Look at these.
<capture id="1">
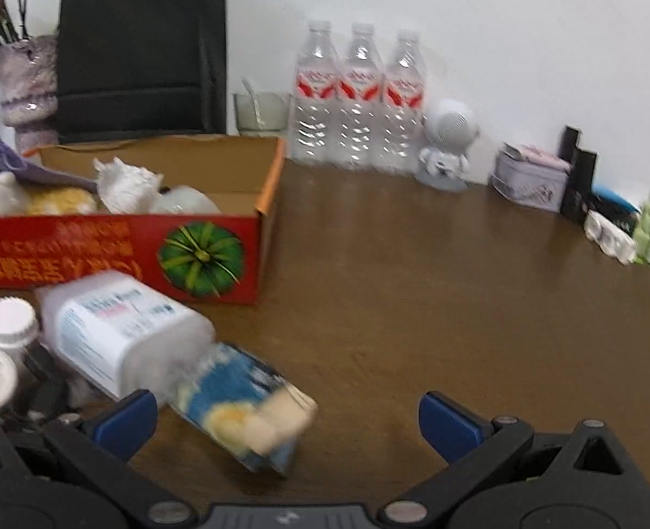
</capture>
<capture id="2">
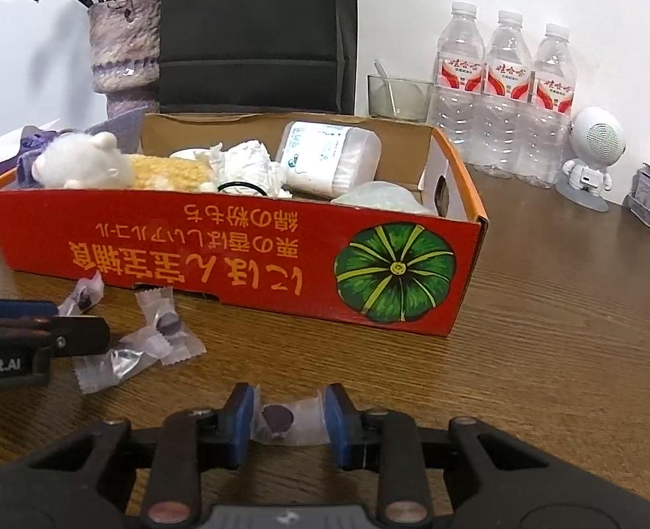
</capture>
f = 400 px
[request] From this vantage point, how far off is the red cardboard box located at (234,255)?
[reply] It's 20.4 cm away.
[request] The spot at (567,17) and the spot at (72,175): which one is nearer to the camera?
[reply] The spot at (72,175), it seems.
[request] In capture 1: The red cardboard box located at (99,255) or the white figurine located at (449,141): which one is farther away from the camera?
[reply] The white figurine sits farther back.
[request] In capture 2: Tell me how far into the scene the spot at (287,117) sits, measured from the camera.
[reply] That's 37.9 cm.
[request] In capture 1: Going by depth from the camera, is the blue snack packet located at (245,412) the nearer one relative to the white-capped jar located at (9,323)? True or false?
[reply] True
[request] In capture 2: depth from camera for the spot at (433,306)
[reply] Its depth is about 20.1 cm.
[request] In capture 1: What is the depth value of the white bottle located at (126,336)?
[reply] It's 16.8 cm away.
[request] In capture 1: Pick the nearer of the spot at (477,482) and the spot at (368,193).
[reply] The spot at (477,482), by the look of it.
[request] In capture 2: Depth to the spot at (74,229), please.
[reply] It's 21.1 cm away.
